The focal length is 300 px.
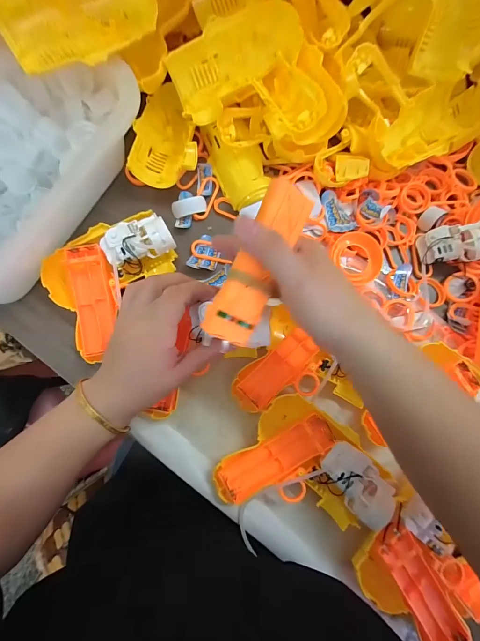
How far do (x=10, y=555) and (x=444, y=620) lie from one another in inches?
14.87

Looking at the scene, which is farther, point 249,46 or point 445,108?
point 445,108

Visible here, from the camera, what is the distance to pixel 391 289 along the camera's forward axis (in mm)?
328

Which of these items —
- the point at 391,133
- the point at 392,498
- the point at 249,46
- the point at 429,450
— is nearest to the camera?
the point at 429,450

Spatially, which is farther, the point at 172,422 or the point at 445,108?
the point at 445,108

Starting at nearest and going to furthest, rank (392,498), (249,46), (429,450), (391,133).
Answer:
(429,450)
(392,498)
(249,46)
(391,133)

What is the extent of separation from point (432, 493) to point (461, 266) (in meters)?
0.254

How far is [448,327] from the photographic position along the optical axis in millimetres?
322

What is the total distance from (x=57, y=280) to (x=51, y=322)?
51mm

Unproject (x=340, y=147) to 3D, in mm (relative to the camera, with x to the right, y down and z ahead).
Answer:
(109, -188, 324)

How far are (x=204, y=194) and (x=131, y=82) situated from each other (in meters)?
0.119

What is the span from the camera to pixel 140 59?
0.313 m

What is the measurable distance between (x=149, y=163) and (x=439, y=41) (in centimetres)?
32.4

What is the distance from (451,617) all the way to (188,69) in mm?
579

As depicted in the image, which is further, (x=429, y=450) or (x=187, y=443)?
(x=187, y=443)

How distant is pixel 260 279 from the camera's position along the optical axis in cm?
19.2

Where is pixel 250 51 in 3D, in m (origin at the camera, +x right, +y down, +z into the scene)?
(0.011, -0.272, 0.300)

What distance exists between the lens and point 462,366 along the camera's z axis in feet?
0.963

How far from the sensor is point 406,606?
26.0 centimetres

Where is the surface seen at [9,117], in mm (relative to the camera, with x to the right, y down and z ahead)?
(-222, -196, 286)

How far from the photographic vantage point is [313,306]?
17.9 centimetres

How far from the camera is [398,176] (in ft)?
1.194

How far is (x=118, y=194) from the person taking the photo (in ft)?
1.142
